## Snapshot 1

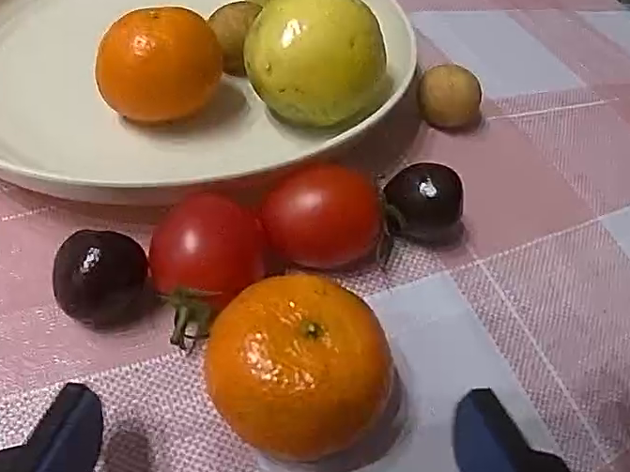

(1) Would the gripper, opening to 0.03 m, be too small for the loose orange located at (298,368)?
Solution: Yes
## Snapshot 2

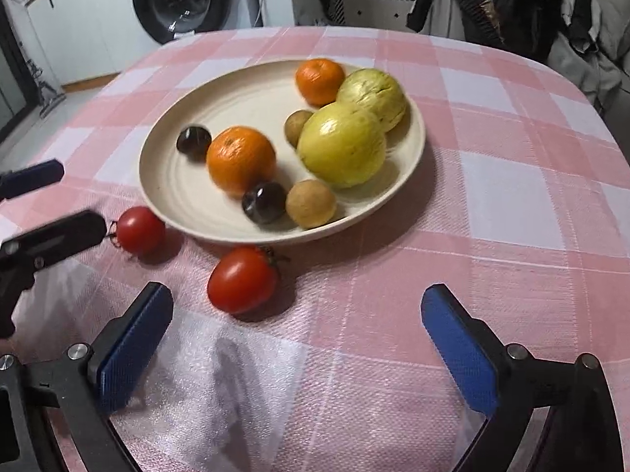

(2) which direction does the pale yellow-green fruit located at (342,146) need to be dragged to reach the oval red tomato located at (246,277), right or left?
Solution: Left
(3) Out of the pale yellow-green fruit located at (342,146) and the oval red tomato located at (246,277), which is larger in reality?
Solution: The pale yellow-green fruit
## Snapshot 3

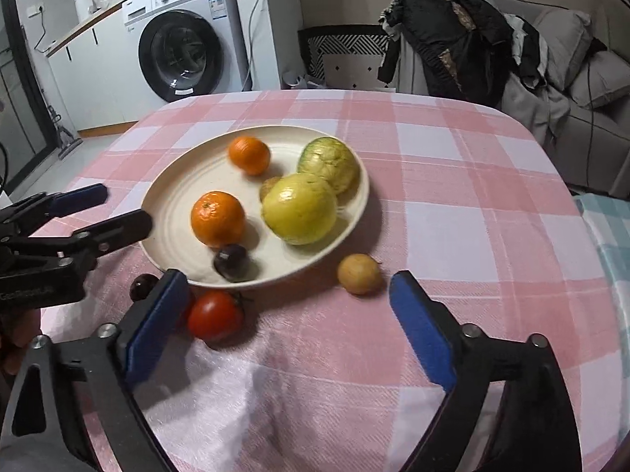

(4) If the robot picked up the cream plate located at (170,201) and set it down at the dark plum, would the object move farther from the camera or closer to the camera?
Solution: Closer
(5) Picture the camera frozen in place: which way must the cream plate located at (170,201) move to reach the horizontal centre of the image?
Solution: Right
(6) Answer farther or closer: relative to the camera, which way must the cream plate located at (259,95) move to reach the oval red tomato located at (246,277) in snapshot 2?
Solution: Closer
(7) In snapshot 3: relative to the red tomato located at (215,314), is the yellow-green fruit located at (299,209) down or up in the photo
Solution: Up
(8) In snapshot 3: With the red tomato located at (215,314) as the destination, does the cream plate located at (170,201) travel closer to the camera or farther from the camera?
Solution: Closer
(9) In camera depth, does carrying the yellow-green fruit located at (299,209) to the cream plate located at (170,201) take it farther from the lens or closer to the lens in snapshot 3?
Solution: Farther
